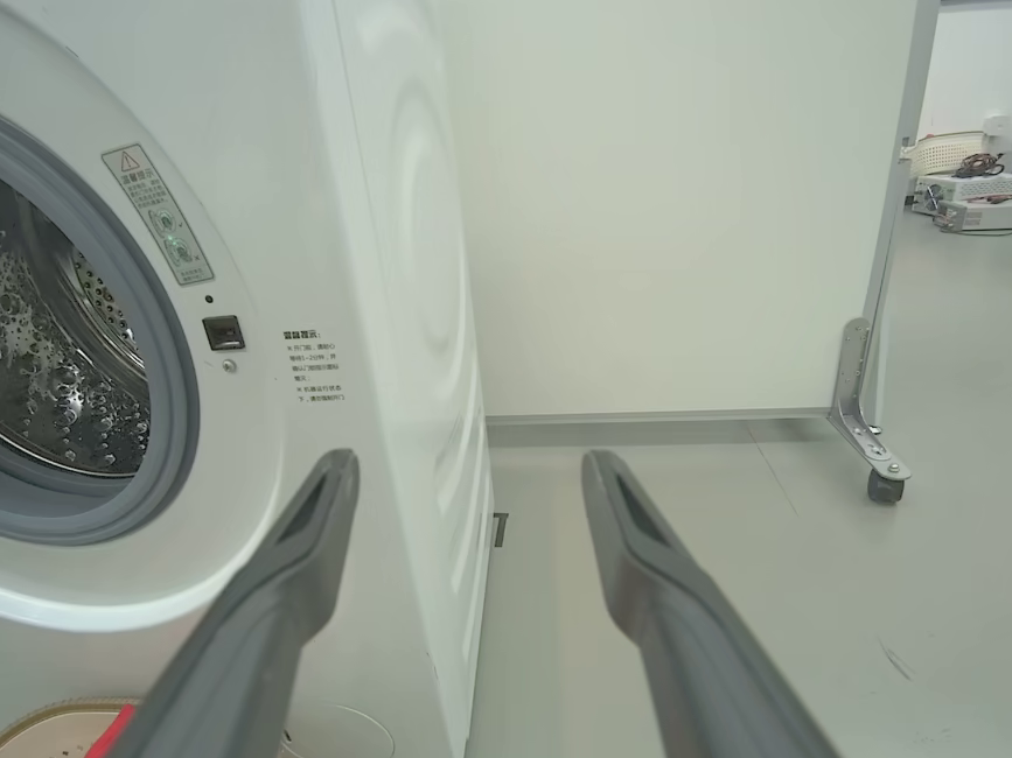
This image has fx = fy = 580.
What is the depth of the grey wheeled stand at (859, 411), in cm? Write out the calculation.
Physical span ~ 24.5 cm
Edge pixels: (842, 342), (883, 503)
Apparent span = sqrt((883 - 842)**2 + (503 - 342)**2) = 166 px
Distance = focal length * physical span / apparent span = 580 * 24.5 / 166 = 85.6 cm
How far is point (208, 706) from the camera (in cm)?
5.7
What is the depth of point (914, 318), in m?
1.355
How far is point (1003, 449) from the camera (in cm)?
87.9
